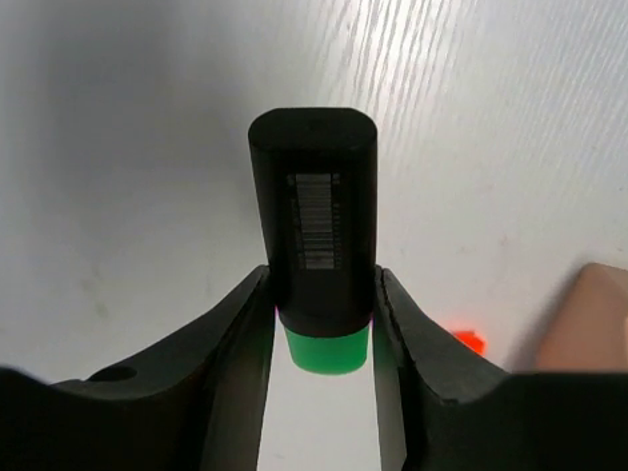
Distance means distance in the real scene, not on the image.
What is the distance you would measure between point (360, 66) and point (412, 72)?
0.023 m

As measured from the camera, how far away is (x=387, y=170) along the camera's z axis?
0.781ft

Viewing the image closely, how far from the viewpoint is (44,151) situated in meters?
0.225

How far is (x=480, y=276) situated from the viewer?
26.9cm

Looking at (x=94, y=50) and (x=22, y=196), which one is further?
(x=22, y=196)

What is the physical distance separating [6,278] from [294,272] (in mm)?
188

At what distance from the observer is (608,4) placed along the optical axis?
20.9 centimetres

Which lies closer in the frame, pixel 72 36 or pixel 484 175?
pixel 72 36

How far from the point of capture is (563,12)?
209mm

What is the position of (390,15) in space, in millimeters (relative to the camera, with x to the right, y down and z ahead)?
(31, -89, 207)

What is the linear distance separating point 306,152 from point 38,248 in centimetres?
19.6

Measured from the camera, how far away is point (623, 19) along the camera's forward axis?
0.695ft

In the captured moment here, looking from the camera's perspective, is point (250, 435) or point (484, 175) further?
point (484, 175)

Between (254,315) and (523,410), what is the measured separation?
8.4cm

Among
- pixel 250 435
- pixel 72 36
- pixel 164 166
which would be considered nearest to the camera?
pixel 250 435

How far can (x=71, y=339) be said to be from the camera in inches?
10.64

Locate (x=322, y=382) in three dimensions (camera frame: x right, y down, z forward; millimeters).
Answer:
(5, 82, 295)

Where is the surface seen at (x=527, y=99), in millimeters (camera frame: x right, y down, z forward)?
(95, -61, 226)

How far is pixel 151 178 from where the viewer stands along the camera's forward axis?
233 mm

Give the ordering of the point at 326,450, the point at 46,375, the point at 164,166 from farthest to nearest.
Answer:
the point at 326,450
the point at 46,375
the point at 164,166

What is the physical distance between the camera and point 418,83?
220mm

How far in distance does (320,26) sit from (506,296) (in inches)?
6.67
